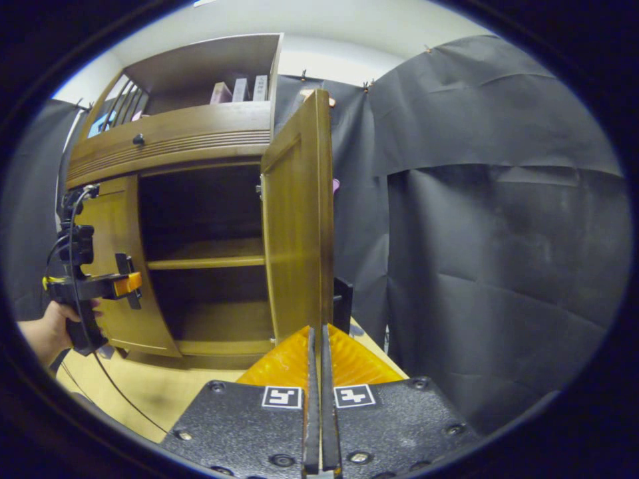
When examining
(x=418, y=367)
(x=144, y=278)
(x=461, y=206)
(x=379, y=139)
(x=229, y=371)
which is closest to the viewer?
(x=144, y=278)

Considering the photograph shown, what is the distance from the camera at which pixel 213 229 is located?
26.16 inches

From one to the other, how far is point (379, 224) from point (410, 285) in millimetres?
415

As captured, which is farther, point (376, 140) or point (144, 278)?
point (376, 140)

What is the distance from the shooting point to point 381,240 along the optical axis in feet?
3.731

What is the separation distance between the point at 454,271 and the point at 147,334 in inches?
37.54

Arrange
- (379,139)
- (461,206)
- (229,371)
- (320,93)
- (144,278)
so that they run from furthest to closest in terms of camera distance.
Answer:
1. (379,139)
2. (461,206)
3. (229,371)
4. (144,278)
5. (320,93)

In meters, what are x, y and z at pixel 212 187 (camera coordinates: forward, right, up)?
(0.633, -0.357, 0.202)

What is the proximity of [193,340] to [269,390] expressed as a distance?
588 mm

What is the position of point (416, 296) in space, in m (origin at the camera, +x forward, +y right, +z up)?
(0.826, 0.421, -0.276)

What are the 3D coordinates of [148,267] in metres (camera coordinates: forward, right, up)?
(0.348, -0.371, -0.067)

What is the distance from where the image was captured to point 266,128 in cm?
36.7

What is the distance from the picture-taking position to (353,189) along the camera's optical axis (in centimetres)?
109.2

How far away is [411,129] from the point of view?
2.476 feet

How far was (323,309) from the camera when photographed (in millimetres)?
139

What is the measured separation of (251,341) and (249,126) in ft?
2.004

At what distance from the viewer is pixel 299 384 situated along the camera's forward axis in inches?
2.78

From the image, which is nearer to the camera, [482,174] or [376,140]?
[482,174]

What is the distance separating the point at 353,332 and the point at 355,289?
61.7 cm

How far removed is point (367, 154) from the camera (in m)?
1.093

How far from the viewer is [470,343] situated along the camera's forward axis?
0.509m

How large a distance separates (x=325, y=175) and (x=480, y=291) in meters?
0.695

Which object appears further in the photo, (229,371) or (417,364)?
(417,364)
